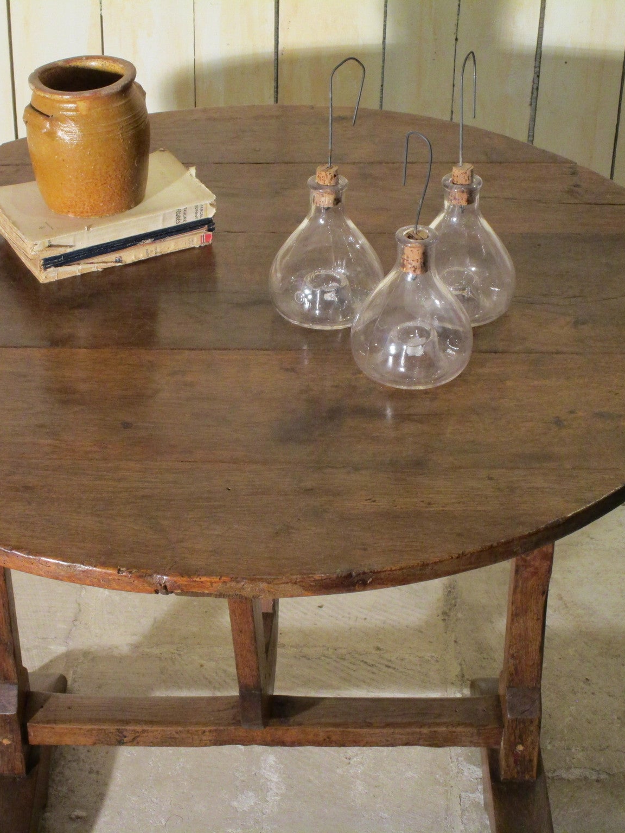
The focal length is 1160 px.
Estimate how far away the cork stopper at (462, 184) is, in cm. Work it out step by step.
Endpoints: (462, 162), (462, 206)
True size ≈ 4.2 cm
Size in pixels = 206 − 162 = 44 px
Depth = focal length × true size ÷ size in pixels = 1160 × 4.2 ÷ 44 = 110.7 cm
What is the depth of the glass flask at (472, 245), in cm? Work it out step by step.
Endpoints: (443, 176), (497, 318)
True size ≈ 14.9 cm
Size in pixels = √((497 − 443)² + (318 − 176)²) = 152 px
Depth = focal length × true size ÷ size in pixels = 1160 × 14.9 ÷ 152 = 113.7 cm
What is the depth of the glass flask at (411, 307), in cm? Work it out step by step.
Endpoints: (411, 225), (411, 389)
True size ≈ 14.6 cm
Size in pixels = 389 − 225 = 164 px
Depth = focal length × true size ÷ size in pixels = 1160 × 14.6 ÷ 164 = 103.3 cm
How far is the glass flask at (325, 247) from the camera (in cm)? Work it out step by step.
Endpoints: (325, 165), (325, 329)
True size ≈ 16.1 cm
Size in pixels = 329 − 165 = 164 px
Depth = focal length × true size ÷ size in pixels = 1160 × 16.1 ÷ 164 = 113.9 cm
